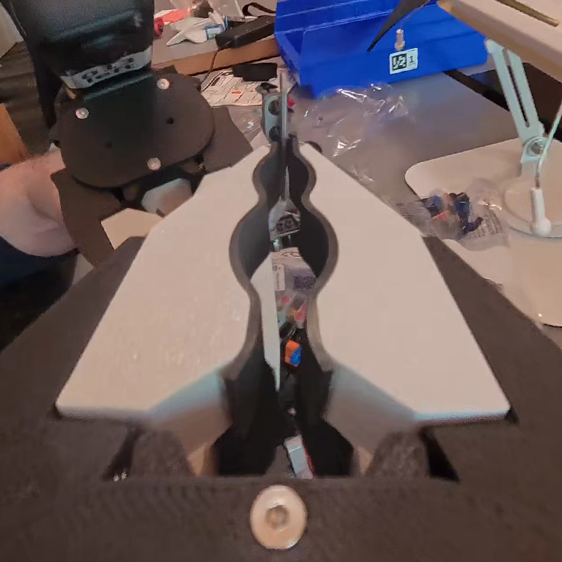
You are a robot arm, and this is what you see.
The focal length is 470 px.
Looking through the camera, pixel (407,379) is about 0.072m away.
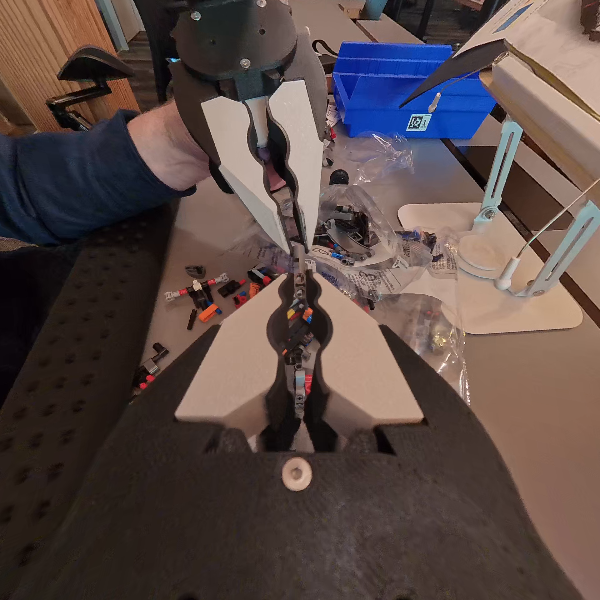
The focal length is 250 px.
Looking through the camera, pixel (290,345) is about 0.254m away.
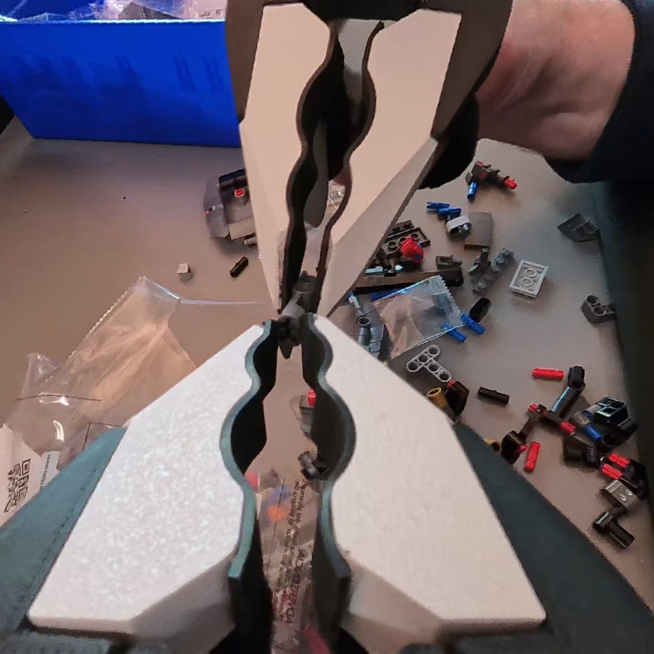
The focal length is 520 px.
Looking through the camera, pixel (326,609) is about 0.072m away.
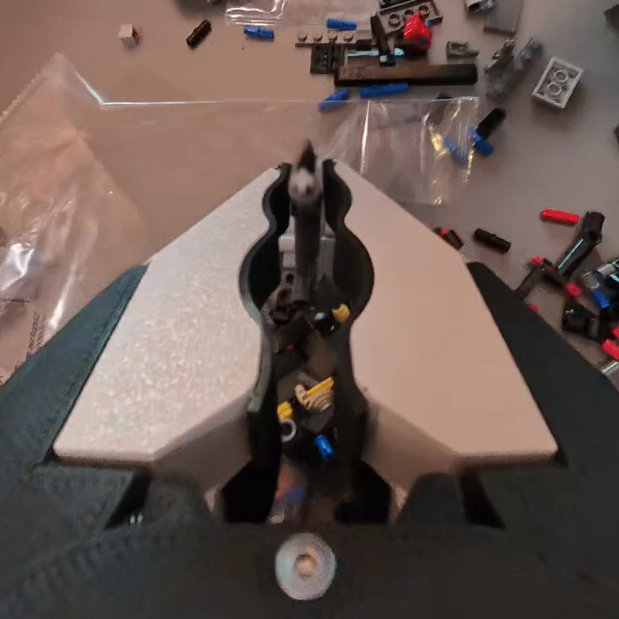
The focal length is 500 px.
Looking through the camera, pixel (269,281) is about 0.106m away.
